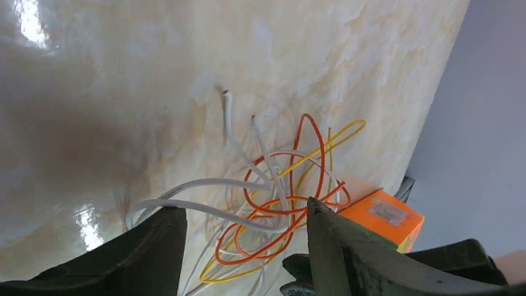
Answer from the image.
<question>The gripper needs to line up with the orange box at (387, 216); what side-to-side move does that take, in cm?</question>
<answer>Right 16 cm.</answer>
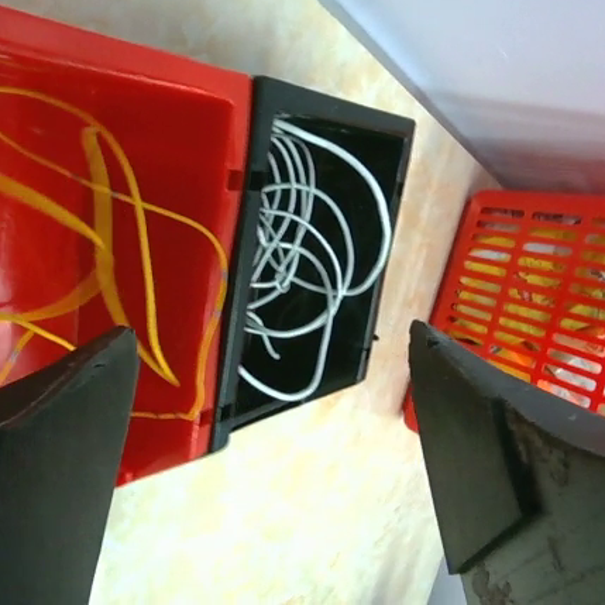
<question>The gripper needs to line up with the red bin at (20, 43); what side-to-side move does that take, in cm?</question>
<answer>Left 6 cm.</answer>
